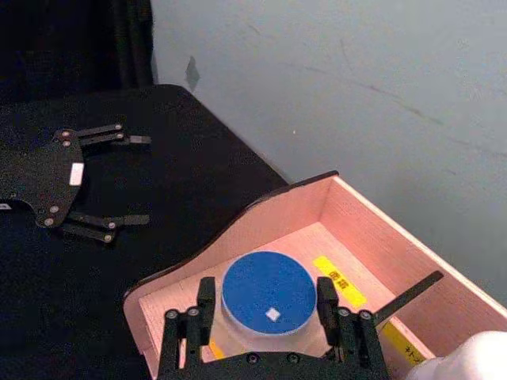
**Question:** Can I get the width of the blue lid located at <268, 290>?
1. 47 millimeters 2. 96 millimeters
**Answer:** 1. 47 millimeters

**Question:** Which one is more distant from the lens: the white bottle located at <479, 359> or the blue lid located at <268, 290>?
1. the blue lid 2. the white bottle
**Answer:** 1. the blue lid

